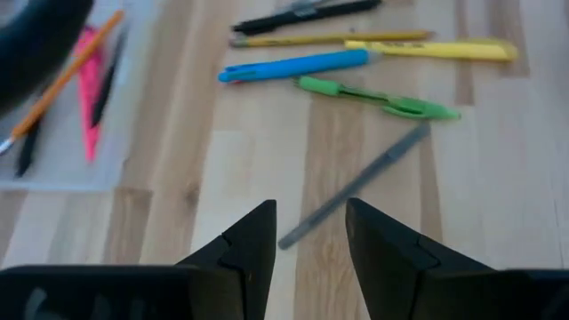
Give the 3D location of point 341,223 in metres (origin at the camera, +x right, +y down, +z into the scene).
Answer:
(0.043, 0.047, 0.223)

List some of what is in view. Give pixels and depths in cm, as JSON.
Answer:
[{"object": "grey pen", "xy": [356, 188], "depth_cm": 22.7}, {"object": "green pen", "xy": [378, 99], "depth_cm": 24.2}]

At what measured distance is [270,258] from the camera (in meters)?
0.09

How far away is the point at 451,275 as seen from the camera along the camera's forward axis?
5.2 cm

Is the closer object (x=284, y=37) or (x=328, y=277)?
(x=328, y=277)

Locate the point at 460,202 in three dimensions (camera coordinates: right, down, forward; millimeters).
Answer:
(130, 29, 214)

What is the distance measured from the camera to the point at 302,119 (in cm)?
25.1

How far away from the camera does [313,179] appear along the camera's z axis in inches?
9.28

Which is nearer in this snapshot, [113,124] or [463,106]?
[463,106]

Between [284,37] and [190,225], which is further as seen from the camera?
[284,37]

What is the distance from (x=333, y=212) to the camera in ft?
0.74

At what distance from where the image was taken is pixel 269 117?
10.10 inches

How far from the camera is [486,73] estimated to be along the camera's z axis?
0.24 metres

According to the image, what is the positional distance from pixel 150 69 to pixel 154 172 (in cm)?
11.0

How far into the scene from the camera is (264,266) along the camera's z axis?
0.267 ft

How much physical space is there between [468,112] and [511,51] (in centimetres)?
6.2

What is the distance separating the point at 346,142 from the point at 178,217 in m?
0.15

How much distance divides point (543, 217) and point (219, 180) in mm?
246
